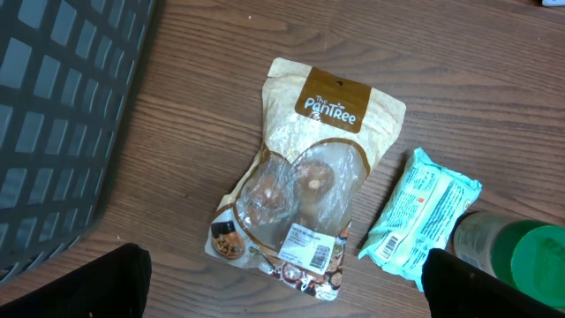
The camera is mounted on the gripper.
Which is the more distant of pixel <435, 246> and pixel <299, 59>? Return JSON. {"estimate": "pixel <299, 59>"}
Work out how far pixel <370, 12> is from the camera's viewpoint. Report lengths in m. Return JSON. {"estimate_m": 0.324}
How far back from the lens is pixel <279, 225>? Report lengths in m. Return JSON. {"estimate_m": 0.282}
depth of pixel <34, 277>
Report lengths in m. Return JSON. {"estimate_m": 0.314}
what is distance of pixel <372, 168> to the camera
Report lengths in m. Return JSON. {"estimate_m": 0.294}
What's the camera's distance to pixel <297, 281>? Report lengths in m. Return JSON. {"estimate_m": 0.285}
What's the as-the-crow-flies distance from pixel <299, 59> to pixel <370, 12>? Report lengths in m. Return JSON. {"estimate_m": 0.097}
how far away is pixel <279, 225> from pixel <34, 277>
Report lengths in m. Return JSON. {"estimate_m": 0.281}
